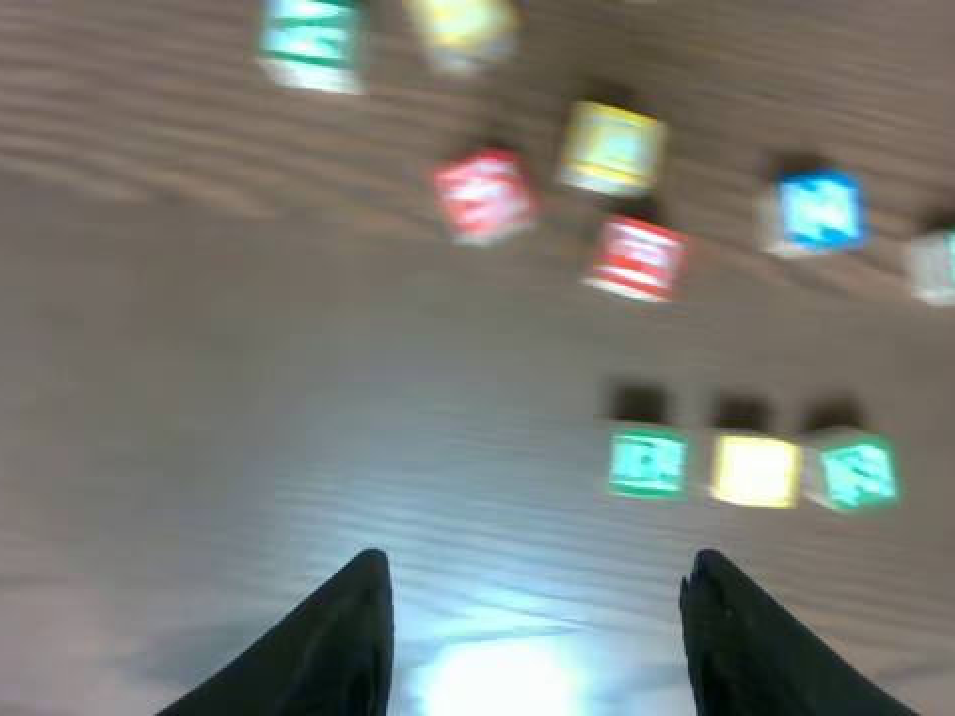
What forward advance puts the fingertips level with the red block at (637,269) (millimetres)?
200 mm
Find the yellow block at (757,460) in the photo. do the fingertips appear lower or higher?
Lower
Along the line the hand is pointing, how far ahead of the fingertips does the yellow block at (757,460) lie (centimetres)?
16.9 cm
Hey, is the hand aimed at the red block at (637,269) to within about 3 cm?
No
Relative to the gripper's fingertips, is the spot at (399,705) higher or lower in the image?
Lower
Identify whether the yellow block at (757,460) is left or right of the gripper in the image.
Right
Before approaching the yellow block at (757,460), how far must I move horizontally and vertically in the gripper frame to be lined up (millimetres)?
100 mm right and 95 mm down
